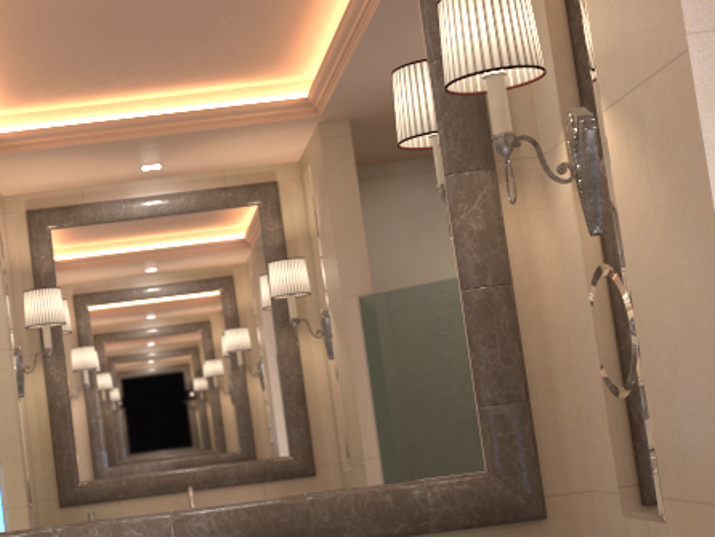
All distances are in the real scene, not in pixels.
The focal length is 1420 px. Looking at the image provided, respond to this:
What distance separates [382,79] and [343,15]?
0.14 metres

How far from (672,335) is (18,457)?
1168 millimetres

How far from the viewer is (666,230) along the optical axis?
222 cm

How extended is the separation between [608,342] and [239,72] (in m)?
0.84

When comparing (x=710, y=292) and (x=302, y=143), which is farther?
(x=302, y=143)

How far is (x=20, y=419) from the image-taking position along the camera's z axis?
257 centimetres

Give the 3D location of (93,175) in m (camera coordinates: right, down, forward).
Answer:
(-0.50, -0.18, 2.65)

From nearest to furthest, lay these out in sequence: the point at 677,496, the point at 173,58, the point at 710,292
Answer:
1. the point at 710,292
2. the point at 677,496
3. the point at 173,58

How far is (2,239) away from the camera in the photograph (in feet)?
8.55

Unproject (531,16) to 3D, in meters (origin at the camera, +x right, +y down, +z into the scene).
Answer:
(0.29, -0.43, 2.50)

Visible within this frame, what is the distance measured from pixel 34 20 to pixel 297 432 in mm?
925

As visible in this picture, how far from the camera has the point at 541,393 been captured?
2.73 m

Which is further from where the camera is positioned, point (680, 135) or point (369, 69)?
point (369, 69)

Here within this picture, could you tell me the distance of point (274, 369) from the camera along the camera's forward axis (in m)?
2.65

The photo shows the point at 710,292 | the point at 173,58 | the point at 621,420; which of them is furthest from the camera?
the point at 173,58

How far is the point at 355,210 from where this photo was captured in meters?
2.71

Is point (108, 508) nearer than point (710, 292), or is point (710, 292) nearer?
point (710, 292)

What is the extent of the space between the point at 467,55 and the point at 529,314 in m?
0.55

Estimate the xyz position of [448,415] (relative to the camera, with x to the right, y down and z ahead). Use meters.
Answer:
(0.17, 0.28, 2.69)

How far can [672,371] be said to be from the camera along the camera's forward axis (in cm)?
226

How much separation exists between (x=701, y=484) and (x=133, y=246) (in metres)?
1.09

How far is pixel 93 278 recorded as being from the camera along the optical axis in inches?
103

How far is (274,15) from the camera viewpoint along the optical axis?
2.73m
